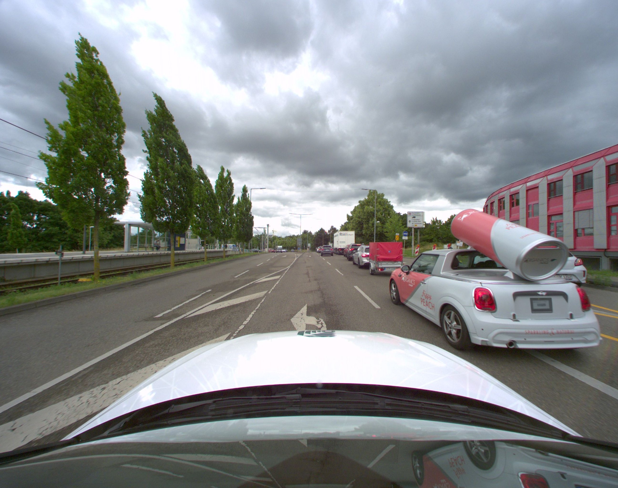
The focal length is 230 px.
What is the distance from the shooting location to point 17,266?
37.5 feet

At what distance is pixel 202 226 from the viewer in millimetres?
19573

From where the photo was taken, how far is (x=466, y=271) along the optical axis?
12.4ft

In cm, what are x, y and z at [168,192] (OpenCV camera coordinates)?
(-886, -304, 1416)

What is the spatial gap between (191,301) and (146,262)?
61.7 feet

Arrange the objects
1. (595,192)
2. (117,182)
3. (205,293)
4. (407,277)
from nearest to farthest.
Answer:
(407,277) < (205,293) < (117,182) < (595,192)

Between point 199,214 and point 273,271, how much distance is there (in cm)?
1183

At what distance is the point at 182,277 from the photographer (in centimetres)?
1107

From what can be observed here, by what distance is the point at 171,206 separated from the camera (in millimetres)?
14791

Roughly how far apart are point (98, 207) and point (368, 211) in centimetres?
3976

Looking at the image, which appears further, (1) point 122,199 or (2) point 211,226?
(2) point 211,226

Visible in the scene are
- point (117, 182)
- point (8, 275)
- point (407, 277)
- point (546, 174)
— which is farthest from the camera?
point (546, 174)

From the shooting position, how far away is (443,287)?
365 cm

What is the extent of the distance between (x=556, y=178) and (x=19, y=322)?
3108 centimetres

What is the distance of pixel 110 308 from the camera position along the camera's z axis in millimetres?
5657

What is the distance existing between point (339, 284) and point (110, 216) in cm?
1021

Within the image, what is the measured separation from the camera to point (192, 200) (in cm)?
1487

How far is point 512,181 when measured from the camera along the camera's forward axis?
2483 centimetres

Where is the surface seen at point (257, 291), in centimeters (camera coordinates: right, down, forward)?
(-181, 157, 746)

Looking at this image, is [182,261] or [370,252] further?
[182,261]

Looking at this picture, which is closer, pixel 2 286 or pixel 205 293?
pixel 205 293

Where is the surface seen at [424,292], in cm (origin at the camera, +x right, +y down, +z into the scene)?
(202, 91, 422)

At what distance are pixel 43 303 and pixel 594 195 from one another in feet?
97.1
